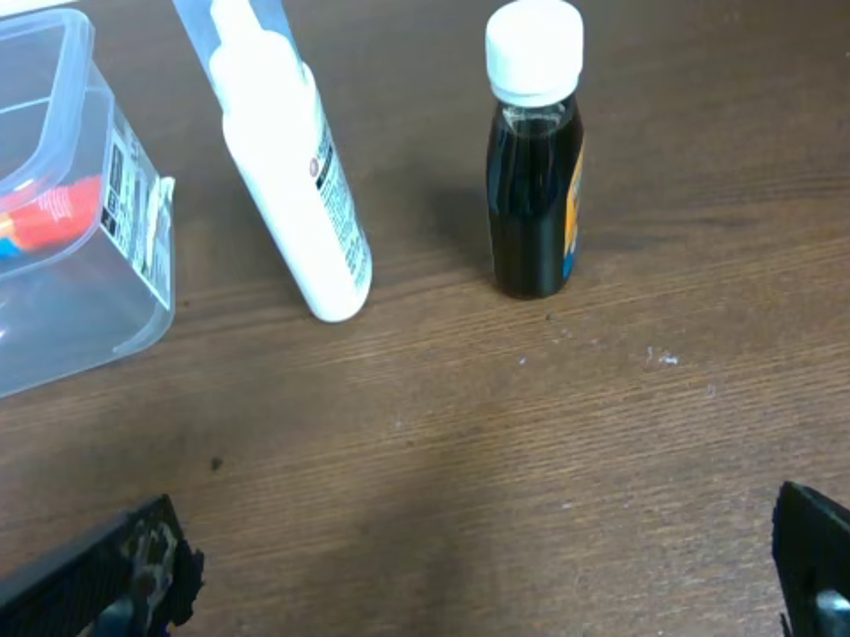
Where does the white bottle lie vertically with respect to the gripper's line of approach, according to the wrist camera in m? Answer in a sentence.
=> Moving 0.050 m up aligns it.
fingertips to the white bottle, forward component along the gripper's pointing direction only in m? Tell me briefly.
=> Approx. 0.119 m.
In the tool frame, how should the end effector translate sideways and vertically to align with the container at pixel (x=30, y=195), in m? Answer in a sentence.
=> It's 0.135 m to the left and 0.031 m up.
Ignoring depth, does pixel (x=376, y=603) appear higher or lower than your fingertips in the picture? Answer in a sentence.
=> In the picture, pixel (x=376, y=603) appears lower than the fingertips.
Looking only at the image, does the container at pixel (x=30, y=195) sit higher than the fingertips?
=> Yes.
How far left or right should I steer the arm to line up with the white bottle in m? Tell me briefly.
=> Roughly 0.057 m to the left.
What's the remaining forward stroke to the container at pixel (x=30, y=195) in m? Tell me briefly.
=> 0.107 m or so.
